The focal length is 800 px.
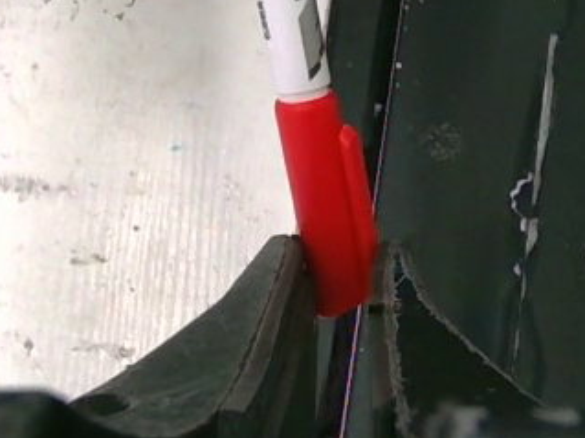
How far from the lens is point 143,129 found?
1.040 feet

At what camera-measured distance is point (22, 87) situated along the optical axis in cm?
32.0

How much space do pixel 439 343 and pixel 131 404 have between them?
0.118ft

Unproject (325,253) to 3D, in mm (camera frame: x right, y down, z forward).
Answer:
(6, 6, 139)

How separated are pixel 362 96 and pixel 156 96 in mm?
81

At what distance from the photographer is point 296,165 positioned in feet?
0.445

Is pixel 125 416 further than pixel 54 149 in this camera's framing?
No

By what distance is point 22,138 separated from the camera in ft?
1.046

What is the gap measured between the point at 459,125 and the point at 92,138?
0.145 metres

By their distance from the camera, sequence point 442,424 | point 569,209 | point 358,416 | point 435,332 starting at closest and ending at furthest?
point 442,424 < point 358,416 < point 435,332 < point 569,209

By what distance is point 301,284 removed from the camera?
0.116m

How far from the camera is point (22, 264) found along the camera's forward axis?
31.5cm

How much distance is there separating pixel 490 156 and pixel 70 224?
166 mm

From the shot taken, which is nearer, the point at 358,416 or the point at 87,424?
the point at 87,424

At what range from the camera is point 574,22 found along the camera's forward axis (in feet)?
1.021

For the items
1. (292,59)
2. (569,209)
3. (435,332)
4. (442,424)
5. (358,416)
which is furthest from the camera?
(569,209)

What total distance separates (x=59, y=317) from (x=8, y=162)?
64mm

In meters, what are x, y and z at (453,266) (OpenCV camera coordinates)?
(0.064, 0.018, 0.308)

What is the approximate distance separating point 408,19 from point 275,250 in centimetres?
20.8

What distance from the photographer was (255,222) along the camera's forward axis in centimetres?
31.3

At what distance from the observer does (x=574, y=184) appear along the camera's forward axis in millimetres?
307

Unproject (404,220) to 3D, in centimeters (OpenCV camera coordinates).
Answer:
(4.5, 0.1, 31.1)

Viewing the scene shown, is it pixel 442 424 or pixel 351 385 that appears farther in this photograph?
pixel 351 385
